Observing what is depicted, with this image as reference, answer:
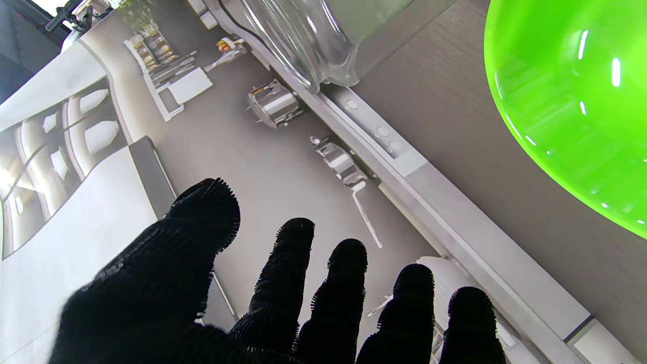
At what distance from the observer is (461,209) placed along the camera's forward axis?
46.2 cm

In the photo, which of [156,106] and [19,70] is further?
[19,70]

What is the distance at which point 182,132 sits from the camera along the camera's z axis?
0.634 meters

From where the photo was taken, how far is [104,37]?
0.829m

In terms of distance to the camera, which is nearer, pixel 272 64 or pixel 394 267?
pixel 394 267

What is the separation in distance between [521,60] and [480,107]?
0.131 m

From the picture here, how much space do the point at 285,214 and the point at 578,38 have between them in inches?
17.09

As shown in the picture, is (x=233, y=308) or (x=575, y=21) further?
(x=233, y=308)

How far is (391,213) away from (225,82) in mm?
520

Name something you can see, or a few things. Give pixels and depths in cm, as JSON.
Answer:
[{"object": "bowl", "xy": [571, 101], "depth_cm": 16.4}]

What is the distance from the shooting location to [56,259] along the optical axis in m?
0.585

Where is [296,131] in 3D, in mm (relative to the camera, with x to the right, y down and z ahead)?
(-41, -133, 589)

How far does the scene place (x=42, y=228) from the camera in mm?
630

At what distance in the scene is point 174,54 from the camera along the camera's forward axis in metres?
0.795

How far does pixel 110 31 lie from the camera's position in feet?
2.719

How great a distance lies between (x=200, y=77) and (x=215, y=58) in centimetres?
7.9

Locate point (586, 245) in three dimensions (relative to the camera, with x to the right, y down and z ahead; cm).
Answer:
(28.3, 5.5, 28.5)

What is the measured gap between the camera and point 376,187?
507mm
